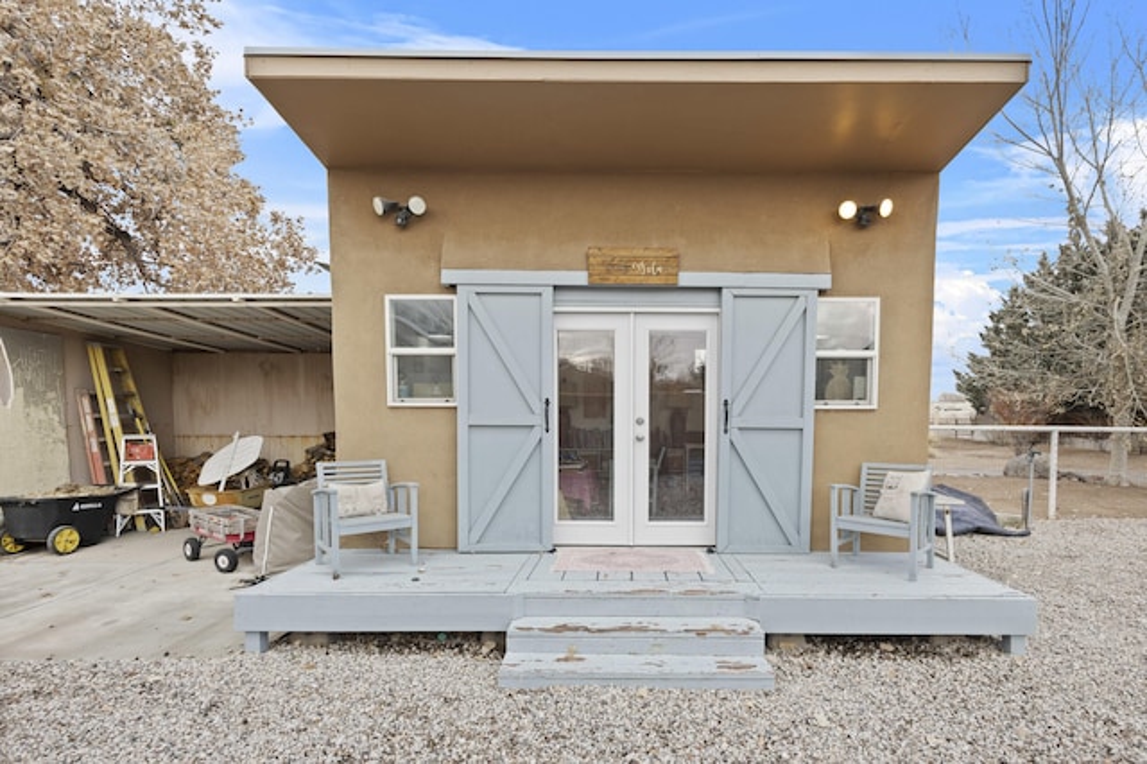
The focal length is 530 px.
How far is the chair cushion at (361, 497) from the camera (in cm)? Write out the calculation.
Endpoints: (336, 499), (388, 499)
Real size ≈ 36.1 cm
Size in pixels = 388 − 336 = 52 px
Depth = focal length × real size / size in pixels = 530 × 36.1 / 52 = 367.9 cm
